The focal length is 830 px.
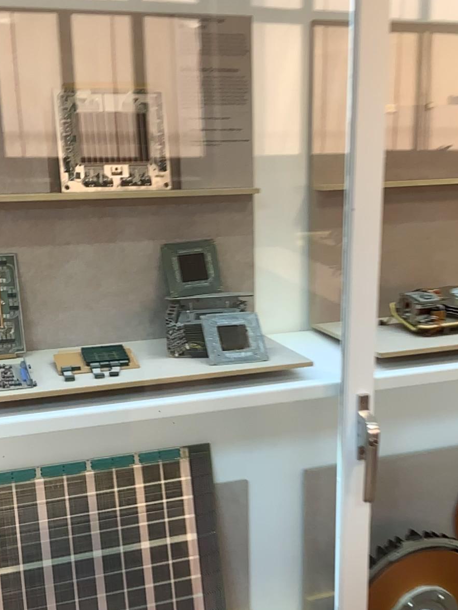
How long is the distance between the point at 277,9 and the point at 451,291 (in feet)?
2.23

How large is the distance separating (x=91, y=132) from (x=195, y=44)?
0.90 ft

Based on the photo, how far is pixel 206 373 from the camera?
4.60 ft

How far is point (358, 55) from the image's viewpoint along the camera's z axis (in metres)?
1.32

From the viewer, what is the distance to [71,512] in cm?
165

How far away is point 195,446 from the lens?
1739mm

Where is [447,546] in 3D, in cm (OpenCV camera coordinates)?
(49, 54, 182)

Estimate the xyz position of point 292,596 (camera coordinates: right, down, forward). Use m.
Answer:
(0.15, 0.68, 1.88)

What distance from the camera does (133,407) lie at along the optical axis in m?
1.34

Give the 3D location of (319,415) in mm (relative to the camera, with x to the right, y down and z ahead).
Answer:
(203, 248, 1841)

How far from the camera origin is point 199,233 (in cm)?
163

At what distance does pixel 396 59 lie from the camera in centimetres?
171

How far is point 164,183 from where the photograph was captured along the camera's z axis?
1.46m

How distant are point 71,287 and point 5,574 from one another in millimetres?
577

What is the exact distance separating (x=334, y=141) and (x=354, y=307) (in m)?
0.42

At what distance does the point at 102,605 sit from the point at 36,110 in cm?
97

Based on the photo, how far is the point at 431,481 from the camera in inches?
76.4
